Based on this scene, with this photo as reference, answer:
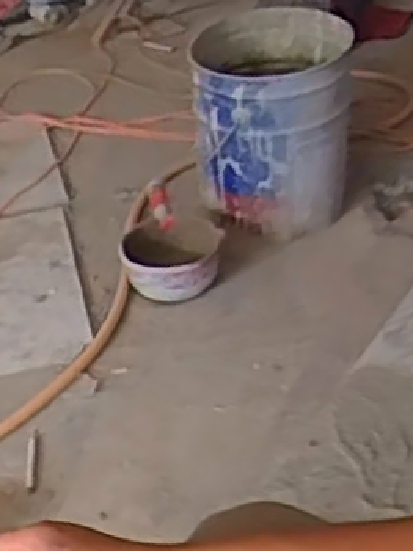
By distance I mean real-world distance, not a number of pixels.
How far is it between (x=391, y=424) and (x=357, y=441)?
0.193 feet

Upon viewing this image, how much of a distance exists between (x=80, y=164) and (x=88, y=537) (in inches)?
58.17

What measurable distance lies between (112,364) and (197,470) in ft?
0.907

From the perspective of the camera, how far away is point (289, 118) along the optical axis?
1.591m

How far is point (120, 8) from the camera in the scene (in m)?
2.603

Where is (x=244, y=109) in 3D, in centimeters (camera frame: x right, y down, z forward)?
(6.0, -27.5, 156.8)

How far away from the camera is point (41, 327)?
154.0 cm

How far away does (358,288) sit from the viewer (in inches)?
63.17

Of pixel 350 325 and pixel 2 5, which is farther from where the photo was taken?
pixel 2 5

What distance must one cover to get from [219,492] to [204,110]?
0.700 metres

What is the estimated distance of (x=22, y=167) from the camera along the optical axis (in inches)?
77.97

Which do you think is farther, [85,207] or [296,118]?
[85,207]

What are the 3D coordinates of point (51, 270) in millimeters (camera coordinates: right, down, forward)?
(-285, -9, 1676)

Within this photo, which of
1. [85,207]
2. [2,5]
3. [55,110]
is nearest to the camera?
[85,207]

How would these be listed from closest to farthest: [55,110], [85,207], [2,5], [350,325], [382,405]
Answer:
[382,405], [350,325], [85,207], [55,110], [2,5]

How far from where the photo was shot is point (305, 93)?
1.575 metres

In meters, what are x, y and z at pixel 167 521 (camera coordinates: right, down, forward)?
(-0.052, 0.334, 1.232)

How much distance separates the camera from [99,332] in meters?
1.525

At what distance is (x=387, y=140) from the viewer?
6.637 ft

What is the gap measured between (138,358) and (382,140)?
2.749 feet

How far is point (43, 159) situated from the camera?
6.572ft

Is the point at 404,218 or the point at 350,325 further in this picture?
the point at 404,218

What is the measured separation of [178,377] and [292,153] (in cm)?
46.2
